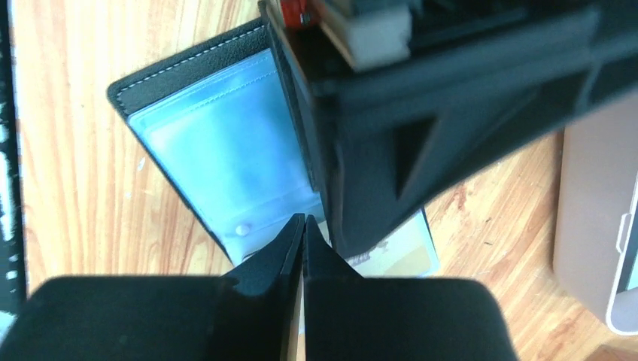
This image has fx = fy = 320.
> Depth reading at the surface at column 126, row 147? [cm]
13.4
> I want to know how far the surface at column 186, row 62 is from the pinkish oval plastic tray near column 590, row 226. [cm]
20.9
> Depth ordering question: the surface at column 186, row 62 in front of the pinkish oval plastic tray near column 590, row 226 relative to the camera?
yes
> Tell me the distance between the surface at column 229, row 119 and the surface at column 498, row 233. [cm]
17.2
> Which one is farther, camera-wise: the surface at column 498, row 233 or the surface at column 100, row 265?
surface at column 498, row 233
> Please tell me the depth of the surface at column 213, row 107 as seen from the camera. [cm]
12.2
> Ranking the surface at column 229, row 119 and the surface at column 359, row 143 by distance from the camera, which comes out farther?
surface at column 229, row 119
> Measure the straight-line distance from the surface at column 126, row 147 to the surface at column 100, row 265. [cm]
6.5
